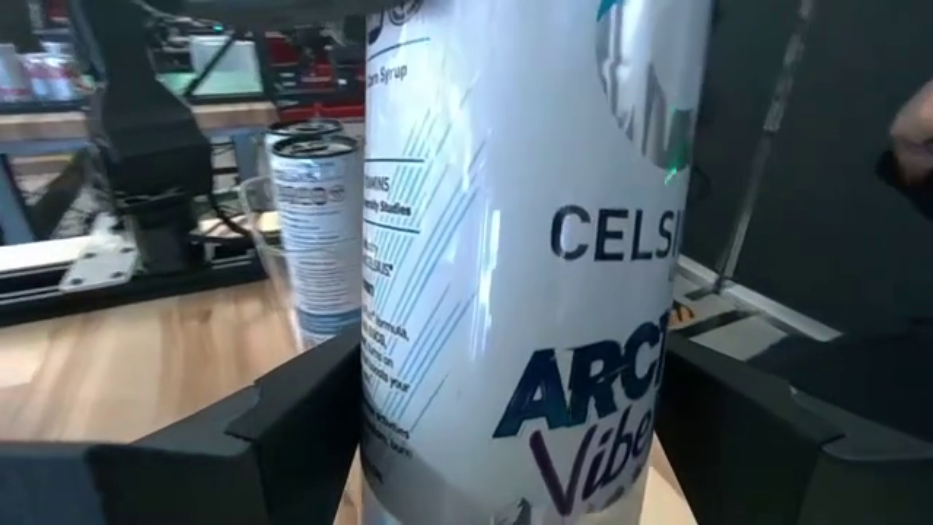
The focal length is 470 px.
Are my finger tips less than 2 in off from the can near 532,101?
Answer: nope
